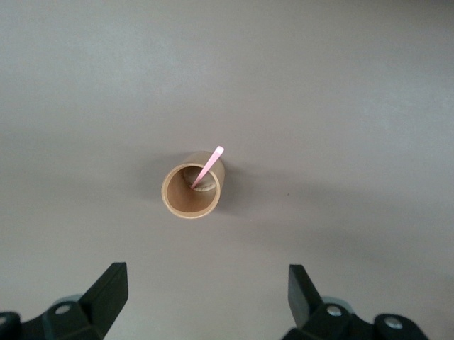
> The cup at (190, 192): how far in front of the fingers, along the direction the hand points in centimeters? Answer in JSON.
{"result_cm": 31.0}
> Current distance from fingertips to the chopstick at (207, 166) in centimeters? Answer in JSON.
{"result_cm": 20.9}
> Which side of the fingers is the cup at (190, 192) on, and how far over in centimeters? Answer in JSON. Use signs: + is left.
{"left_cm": 5.2}
